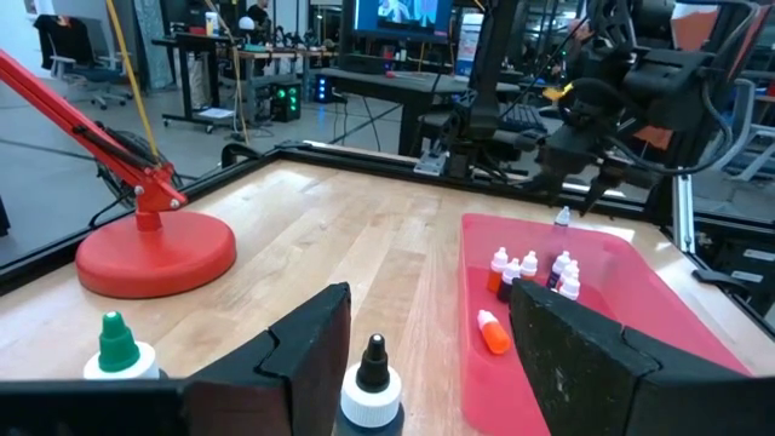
Question: What left-right shift would put the TCP in line with the white cap at (499, 262), in cm? No need to be exact. Tell me briefly.
Answer: Something like 11 cm to the right.

Question: hmm, the black-tipped bottle... left of my hand or right? Tell me briefly.
Answer: Left, I think.

Question: how far in front of the tool tip is the black-tipped bottle, along the approach
I need it in cm. No need to be exact. Answer in a sentence.
Answer: The black-tipped bottle is 4 cm ahead.

Question: in gripper frame, up/down to the black-tipped bottle, in cm? No need to be exact. Tell me briefly.
Answer: 9 cm down in the tool frame.

